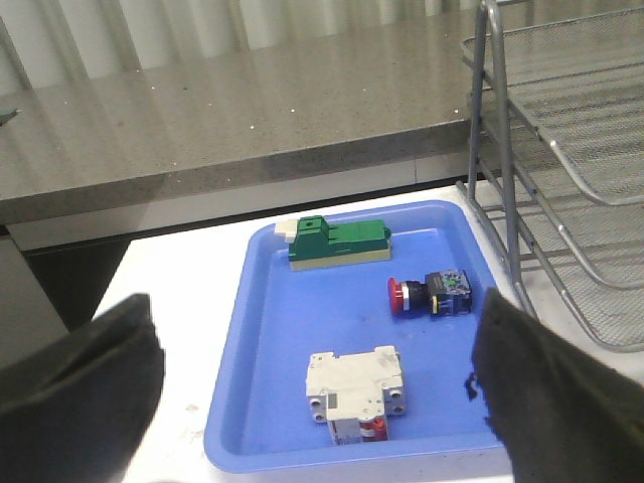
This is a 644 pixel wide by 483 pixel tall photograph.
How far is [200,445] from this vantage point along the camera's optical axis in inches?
16.23

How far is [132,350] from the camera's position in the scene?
0.09 m

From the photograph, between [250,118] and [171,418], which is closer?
[171,418]

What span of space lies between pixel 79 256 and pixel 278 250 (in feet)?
1.10

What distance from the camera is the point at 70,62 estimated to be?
1218 mm

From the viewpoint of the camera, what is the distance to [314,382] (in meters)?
0.40

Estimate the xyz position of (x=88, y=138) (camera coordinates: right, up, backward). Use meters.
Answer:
(-0.402, 0.138, -0.851)

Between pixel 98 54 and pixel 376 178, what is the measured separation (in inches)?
34.34

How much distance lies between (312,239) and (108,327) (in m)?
0.48

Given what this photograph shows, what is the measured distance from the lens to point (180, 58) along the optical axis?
1206 millimetres

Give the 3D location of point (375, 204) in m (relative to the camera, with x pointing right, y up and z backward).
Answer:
(0.073, 0.020, -0.676)

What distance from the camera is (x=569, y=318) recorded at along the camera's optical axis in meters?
0.46

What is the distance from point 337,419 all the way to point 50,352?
1.051 ft

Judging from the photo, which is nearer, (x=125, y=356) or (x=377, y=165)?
(x=125, y=356)

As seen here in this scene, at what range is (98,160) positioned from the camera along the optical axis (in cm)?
75.3

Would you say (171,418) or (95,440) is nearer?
(95,440)

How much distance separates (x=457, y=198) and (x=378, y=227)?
14.1 cm

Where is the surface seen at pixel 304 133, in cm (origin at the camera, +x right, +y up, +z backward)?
(-2.6, 12.2, -70.3)

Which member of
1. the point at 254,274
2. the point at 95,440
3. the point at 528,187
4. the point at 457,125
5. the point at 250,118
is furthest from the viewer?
the point at 250,118

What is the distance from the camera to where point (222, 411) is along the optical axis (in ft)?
1.32

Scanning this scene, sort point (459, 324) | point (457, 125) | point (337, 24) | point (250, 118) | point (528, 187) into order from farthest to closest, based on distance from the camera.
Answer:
point (337, 24)
point (250, 118)
point (457, 125)
point (459, 324)
point (528, 187)

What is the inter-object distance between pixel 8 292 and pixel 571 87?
0.83 meters

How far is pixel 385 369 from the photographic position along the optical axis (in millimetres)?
395
